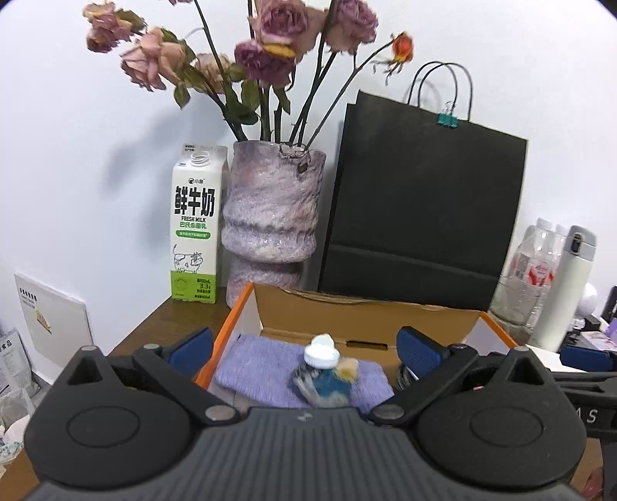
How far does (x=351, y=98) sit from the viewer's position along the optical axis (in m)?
0.401

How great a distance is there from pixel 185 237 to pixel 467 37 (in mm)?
589

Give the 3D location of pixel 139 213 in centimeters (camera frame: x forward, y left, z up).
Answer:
(49.5, 32.8, 8.8)

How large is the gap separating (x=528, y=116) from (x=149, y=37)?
60.1 centimetres

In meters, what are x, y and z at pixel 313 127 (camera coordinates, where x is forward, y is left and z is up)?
(0.420, -0.012, 0.205)

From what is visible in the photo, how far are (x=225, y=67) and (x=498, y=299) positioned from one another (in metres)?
0.520

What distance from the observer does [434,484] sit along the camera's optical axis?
3.5cm

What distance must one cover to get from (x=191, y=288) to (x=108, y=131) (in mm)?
389

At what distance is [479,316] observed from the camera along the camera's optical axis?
0.354 m

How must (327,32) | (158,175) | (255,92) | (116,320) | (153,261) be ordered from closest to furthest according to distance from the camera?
(327,32)
(255,92)
(158,175)
(153,261)
(116,320)

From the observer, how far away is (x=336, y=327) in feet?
1.211

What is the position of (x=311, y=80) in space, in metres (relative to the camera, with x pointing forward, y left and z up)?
(0.396, -0.008, 0.281)

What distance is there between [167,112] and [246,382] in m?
0.478

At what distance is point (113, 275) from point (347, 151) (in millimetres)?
556

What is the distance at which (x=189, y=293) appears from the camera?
0.413 metres

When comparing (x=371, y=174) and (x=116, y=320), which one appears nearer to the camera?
(x=371, y=174)

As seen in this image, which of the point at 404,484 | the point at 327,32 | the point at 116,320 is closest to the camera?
the point at 404,484

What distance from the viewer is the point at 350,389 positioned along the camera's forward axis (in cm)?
19.9

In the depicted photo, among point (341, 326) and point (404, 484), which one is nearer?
point (404, 484)

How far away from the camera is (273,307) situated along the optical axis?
362 millimetres

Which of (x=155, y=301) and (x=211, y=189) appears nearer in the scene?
(x=211, y=189)

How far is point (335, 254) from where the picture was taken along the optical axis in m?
0.361

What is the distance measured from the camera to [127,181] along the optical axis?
1.570 ft
